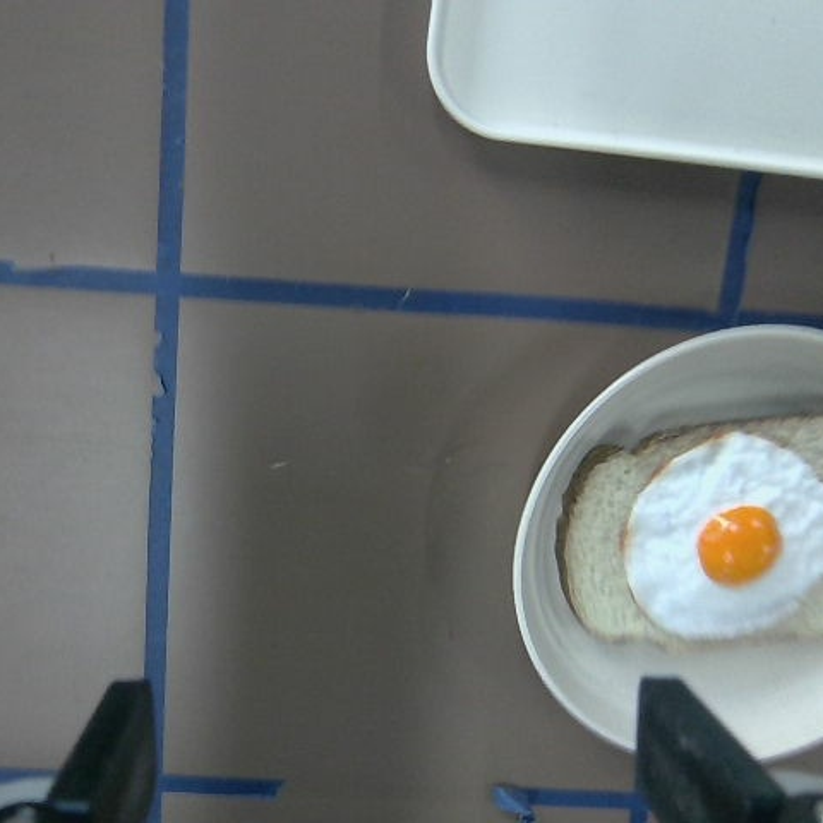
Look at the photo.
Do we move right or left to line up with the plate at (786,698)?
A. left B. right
B
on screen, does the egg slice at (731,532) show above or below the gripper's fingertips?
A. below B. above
B
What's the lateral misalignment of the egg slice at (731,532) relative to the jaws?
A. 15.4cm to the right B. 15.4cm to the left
A
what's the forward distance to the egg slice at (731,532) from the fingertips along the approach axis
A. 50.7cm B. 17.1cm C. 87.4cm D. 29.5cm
B
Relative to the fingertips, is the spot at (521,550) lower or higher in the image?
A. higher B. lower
A
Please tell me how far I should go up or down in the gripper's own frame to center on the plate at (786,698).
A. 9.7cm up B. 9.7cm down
B
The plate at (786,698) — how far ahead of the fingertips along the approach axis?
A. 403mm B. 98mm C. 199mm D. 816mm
C
